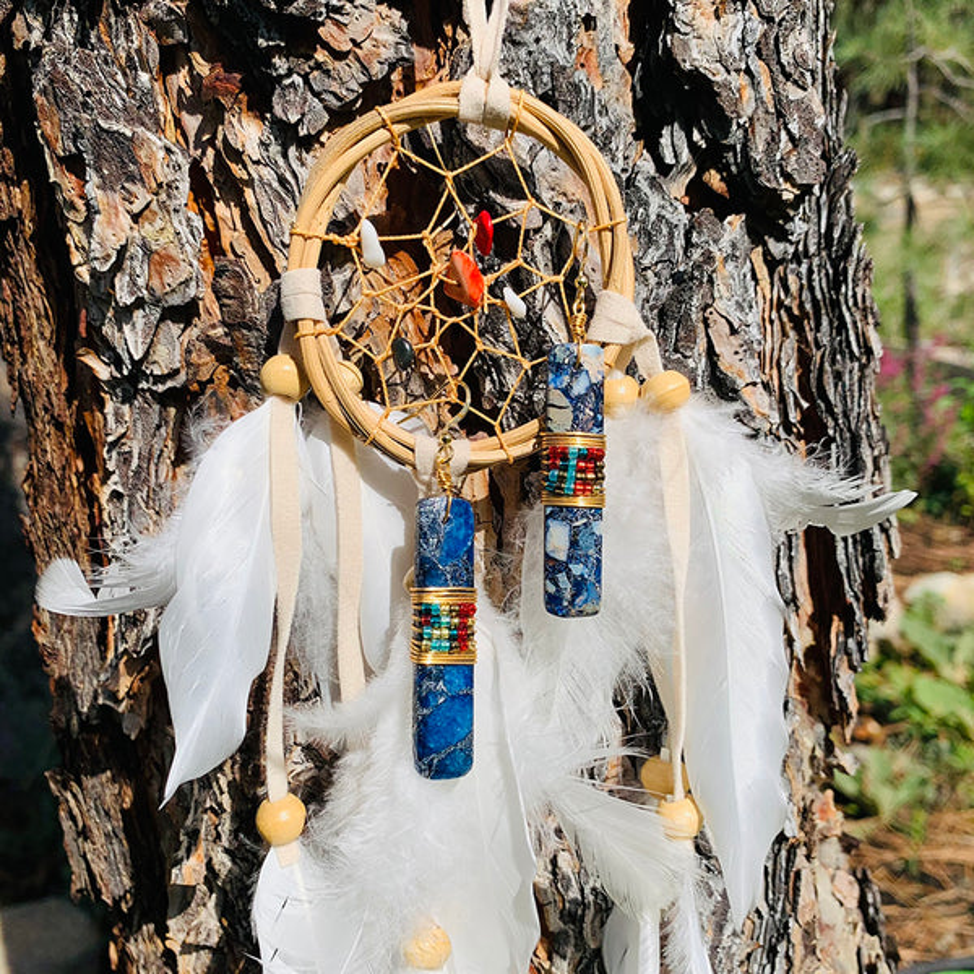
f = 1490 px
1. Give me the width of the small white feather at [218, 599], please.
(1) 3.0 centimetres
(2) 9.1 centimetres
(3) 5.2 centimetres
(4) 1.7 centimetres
4
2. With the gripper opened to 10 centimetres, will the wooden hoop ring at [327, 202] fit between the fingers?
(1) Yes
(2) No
1
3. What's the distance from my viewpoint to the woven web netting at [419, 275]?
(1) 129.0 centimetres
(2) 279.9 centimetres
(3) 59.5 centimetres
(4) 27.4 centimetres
4
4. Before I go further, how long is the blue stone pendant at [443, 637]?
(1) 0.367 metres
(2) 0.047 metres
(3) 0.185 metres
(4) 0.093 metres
2
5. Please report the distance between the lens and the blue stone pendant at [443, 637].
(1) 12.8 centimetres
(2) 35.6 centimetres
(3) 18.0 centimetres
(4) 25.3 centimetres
4
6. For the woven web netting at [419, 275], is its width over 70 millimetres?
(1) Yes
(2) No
2
